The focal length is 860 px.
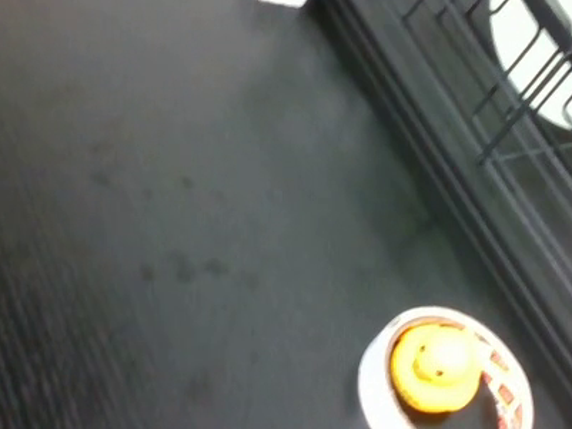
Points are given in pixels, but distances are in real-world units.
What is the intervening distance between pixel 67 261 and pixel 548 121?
36.8 cm

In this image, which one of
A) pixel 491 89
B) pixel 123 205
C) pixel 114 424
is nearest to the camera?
pixel 114 424

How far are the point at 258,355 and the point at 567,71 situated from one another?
310mm

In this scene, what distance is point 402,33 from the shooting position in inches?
23.88

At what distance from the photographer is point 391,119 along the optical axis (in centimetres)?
57.0

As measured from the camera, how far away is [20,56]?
48.0 centimetres

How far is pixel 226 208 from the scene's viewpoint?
47.5 cm

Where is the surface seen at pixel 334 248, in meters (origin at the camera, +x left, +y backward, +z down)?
(-0.027, -0.489, 0.019)

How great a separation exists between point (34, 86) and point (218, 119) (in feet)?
0.335

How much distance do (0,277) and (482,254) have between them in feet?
0.931

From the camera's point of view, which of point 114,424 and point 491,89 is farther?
point 491,89

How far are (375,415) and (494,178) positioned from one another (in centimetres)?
20.0

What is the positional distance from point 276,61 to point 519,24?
7.54 inches

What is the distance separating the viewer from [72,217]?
434 millimetres

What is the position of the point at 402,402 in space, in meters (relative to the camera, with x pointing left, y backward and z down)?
(-0.061, -0.443, 0.098)

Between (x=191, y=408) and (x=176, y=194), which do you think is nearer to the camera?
(x=191, y=408)

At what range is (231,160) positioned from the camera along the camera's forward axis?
49.6 centimetres

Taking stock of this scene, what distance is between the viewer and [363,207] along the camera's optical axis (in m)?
0.515

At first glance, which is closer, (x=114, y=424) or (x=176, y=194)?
(x=114, y=424)

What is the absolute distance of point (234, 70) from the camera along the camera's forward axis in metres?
0.539

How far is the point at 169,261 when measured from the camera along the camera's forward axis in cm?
44.1

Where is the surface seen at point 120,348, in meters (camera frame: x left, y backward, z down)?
(0.077, -0.403, 0.062)

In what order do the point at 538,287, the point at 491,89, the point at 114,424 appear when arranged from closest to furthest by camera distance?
the point at 114,424, the point at 538,287, the point at 491,89
